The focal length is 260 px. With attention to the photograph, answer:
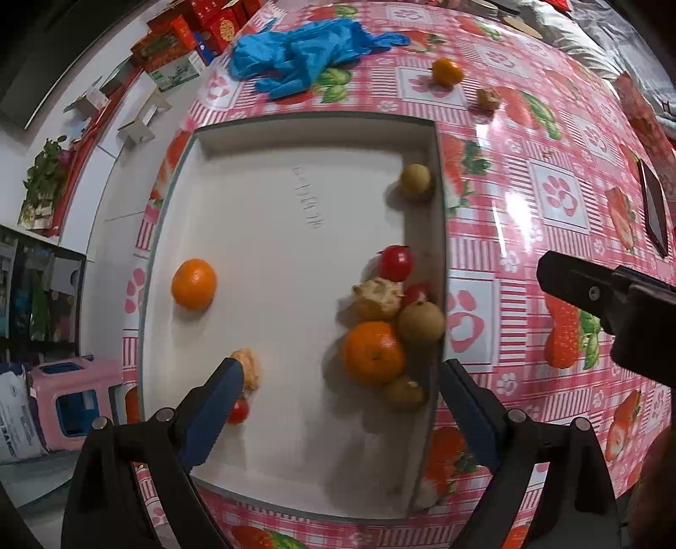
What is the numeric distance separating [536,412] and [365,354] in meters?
0.16

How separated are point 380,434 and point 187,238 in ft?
0.71

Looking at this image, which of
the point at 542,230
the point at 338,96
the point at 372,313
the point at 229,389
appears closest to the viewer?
the point at 229,389

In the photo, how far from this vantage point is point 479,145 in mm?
188

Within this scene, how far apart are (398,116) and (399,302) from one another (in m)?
0.14

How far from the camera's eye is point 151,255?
16.1 centimetres

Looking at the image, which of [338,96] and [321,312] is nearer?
[321,312]

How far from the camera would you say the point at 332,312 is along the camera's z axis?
0.17 m

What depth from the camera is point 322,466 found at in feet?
0.52

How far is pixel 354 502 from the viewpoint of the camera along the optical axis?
0.15m

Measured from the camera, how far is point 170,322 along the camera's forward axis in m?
0.18

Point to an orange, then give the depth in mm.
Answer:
(193,284), 157 mm

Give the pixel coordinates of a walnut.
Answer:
(377, 298)

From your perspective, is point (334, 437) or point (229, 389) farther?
point (334, 437)

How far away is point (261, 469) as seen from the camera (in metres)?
0.16

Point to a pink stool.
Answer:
(68, 397)

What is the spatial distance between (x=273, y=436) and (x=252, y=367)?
0.193 ft

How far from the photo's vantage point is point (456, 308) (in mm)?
171

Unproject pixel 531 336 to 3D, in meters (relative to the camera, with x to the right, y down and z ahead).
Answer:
(0.147, 0.037, 0.160)

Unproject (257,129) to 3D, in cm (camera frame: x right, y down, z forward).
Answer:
(-7.1, -13.4, 18.2)

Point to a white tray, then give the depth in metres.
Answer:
[296,139], 0.194 metres
